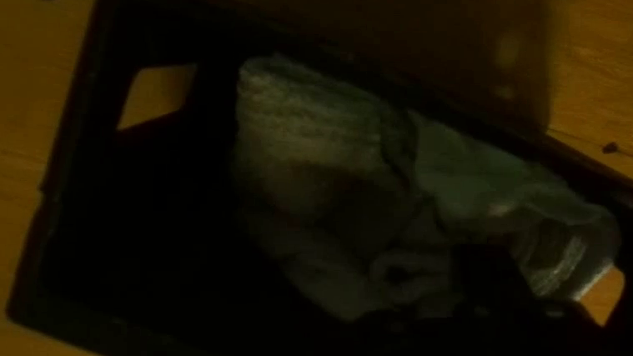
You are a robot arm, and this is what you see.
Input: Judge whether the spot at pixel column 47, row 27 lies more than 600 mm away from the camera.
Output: no
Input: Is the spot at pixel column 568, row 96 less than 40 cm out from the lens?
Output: yes
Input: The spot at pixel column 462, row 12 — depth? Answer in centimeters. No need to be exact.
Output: It's about 24 cm away.
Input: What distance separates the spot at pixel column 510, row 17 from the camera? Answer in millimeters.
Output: That's 240 mm.
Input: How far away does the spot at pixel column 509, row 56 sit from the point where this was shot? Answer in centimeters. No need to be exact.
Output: Its depth is about 24 cm.
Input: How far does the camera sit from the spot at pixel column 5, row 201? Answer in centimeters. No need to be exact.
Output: About 28 cm from the camera.
